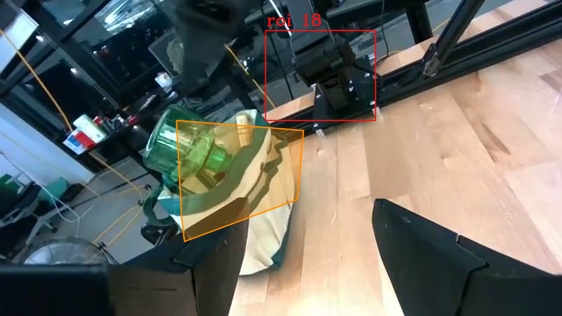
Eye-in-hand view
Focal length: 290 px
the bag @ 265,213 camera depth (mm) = 336
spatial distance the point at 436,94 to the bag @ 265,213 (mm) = 337
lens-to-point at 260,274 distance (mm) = 385
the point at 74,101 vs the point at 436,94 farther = point at 74,101
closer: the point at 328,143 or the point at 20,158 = point at 328,143
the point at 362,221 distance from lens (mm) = 358
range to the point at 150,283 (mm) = 43
